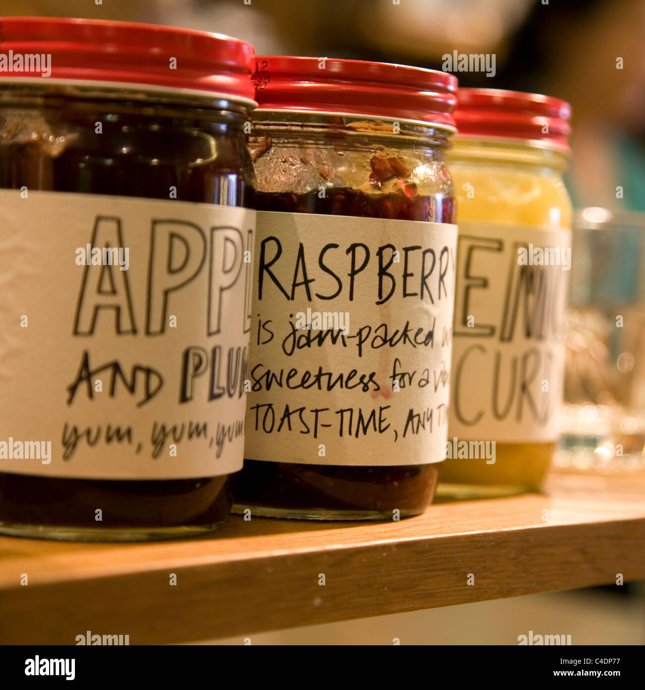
Given the jar of dark jam seen at column 351, row 291 and the yellow curd inside jar seen at column 504, row 208, the farther one from the lens is the yellow curd inside jar.
The white paper label seen at column 351, row 340 lies at a distance from the yellow curd inside jar seen at column 504, row 208 of about 10 cm.
The depth of the jar of yellow curd seen at column 508, row 290 is 51 cm.
The camera's distance to the white paper label seen at column 351, row 340 comes out to 44 cm.
Measured along its longest side, the jar of yellow curd seen at column 508, row 290 is about 13 cm.
The estimated length of the jar of dark jam seen at column 351, row 291 is 13 cm.
The longest side of the yellow curd inside jar seen at column 504, row 208 is approximately 12 cm.
The red metal lid seen at column 355, row 88 sits 44 cm from the camera.
